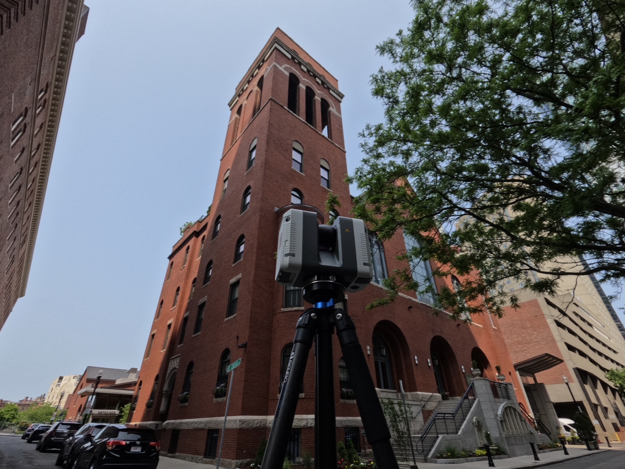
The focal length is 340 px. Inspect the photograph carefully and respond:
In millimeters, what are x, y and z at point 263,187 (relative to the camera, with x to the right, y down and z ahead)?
(-2585, -2484, 17980)

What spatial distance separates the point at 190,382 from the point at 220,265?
20.2 ft

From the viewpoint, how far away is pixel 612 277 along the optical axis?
29.1 feet

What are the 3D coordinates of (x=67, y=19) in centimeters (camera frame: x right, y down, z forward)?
(-1204, -1058, 1689)

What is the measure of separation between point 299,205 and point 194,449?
37.6 ft

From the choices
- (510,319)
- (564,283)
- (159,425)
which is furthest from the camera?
(564,283)

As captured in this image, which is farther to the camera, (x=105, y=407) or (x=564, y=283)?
(x=564, y=283)

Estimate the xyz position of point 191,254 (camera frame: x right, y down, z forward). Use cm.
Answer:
(-950, 152, 2696)

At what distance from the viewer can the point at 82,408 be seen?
48030 millimetres

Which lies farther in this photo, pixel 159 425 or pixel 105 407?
pixel 105 407

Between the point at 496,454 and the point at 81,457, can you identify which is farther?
the point at 496,454

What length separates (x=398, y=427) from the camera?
12.1m

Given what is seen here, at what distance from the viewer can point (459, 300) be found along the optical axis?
10748 mm

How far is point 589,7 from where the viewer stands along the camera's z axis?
687 cm

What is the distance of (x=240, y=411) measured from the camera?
41.3 feet

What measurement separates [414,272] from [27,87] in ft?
71.2

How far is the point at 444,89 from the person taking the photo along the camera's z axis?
9.10 meters

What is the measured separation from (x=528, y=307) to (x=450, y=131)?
1514 inches

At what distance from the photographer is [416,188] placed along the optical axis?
981 cm

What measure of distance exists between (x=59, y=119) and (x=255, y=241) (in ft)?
55.8

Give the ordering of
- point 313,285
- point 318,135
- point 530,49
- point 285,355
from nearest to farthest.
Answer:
point 313,285 < point 530,49 < point 285,355 < point 318,135

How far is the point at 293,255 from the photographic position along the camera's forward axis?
6.86 ft

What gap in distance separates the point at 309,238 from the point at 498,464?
1497cm
